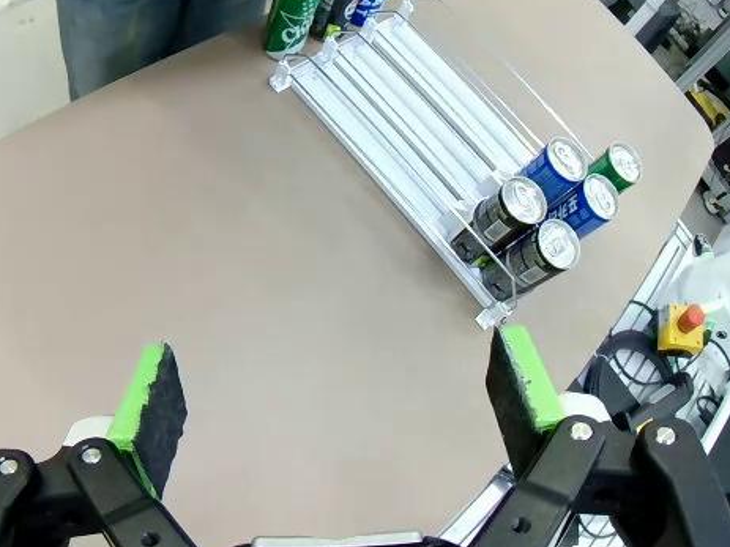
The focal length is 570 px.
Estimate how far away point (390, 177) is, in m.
0.646
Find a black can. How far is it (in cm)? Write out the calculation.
Pixel: (517, 205)
Opposite edges: (483, 200), (511, 240)
Span in pixels = sqrt((511 - 483)^2 + (240 - 200)^2) = 49 px
Physical span ≈ 4.9 cm
Depth = focal length * physical span / span in pixels = 570 * 4.9 / 49 = 57.0 cm
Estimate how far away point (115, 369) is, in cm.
49.0
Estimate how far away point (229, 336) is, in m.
0.529
